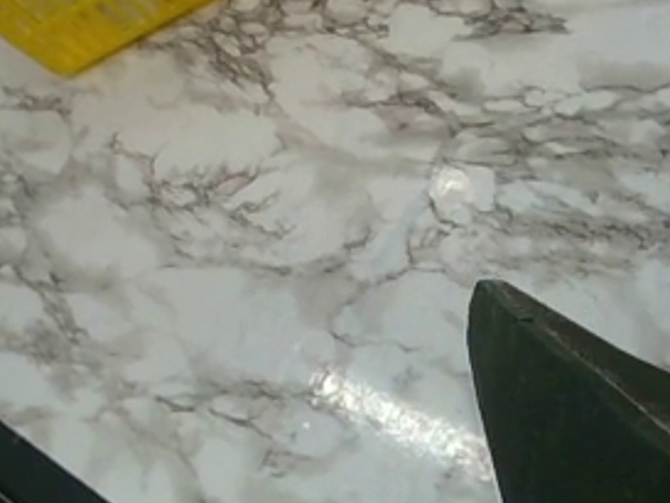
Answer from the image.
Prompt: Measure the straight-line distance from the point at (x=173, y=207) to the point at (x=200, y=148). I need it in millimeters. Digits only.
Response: 48

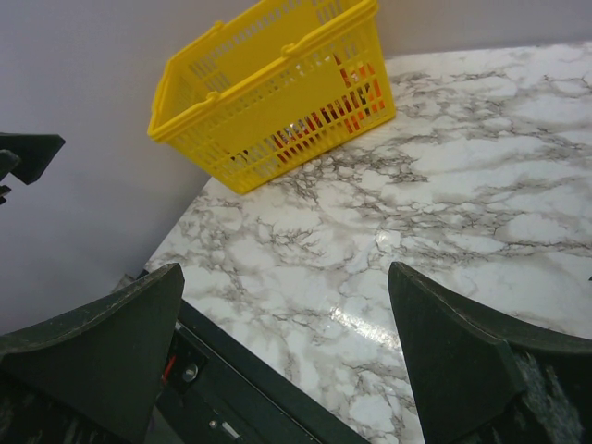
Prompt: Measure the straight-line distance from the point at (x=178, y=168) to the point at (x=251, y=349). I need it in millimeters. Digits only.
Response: 523

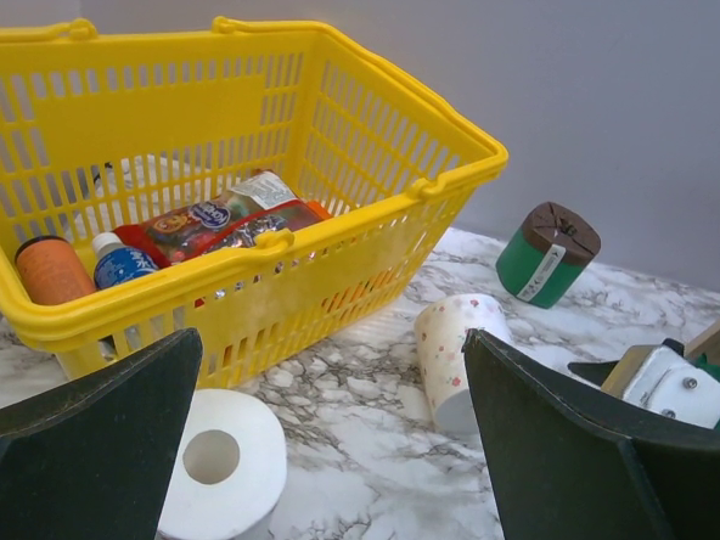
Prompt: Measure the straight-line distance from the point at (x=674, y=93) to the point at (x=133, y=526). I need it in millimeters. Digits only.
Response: 777

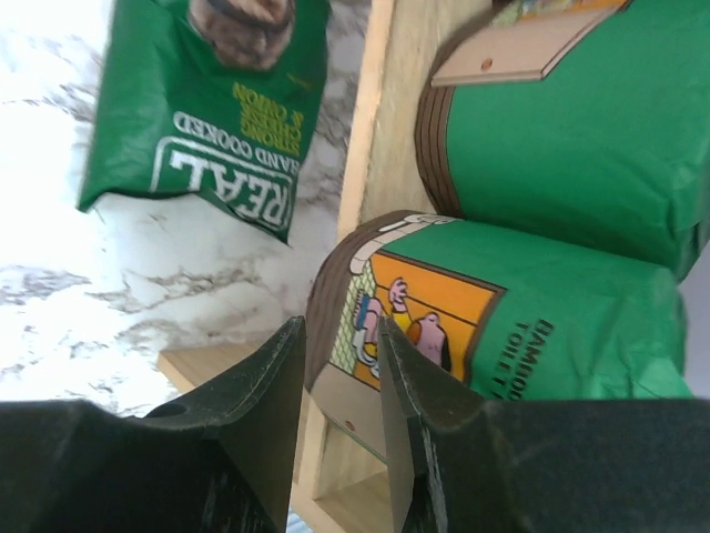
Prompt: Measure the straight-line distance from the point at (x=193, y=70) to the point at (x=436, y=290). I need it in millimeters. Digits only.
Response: 235

